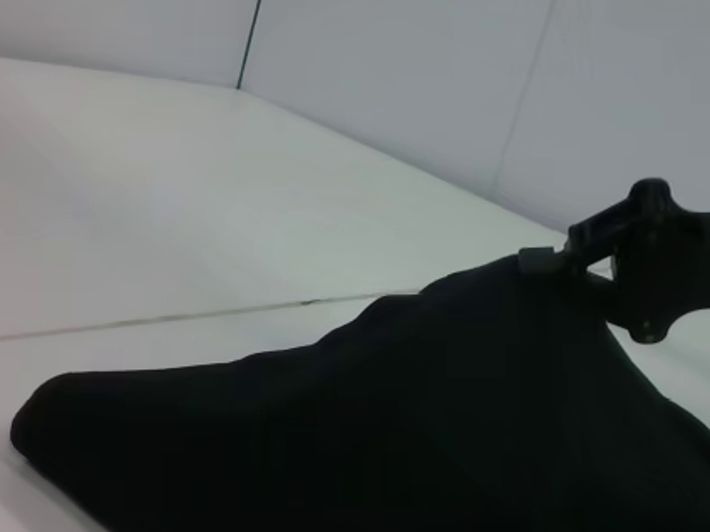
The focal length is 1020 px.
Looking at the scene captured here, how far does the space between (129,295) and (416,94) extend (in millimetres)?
605

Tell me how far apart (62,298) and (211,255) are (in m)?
0.138

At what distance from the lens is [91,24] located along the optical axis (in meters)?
1.064

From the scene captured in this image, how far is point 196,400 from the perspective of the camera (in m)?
0.396

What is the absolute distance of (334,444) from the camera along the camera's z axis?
385 millimetres

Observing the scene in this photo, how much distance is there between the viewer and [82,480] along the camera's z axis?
37.0 cm

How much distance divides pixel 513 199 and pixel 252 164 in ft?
0.958

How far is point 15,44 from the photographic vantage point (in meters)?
1.023

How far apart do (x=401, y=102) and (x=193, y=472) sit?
784 millimetres

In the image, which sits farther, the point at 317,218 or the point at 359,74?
the point at 359,74

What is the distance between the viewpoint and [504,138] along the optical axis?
104.0cm

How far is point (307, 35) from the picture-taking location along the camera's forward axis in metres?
1.156

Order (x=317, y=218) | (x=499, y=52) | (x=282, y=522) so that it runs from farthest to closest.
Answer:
(x=499, y=52)
(x=317, y=218)
(x=282, y=522)

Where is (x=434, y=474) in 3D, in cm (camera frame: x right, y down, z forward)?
(3.0, 7.9, 38.3)

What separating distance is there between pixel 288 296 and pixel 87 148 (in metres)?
0.268

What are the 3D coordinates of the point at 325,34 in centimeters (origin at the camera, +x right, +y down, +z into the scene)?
(-3.3, -25.9, 114.3)

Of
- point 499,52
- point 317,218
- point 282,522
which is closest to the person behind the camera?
point 282,522

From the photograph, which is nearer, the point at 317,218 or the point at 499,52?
the point at 317,218

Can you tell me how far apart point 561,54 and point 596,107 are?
0.064 meters

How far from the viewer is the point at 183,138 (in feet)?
3.005

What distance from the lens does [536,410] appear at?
0.414 meters

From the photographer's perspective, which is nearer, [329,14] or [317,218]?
[317,218]

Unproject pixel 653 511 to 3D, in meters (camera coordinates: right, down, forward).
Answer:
(0.118, 0.097, 0.401)
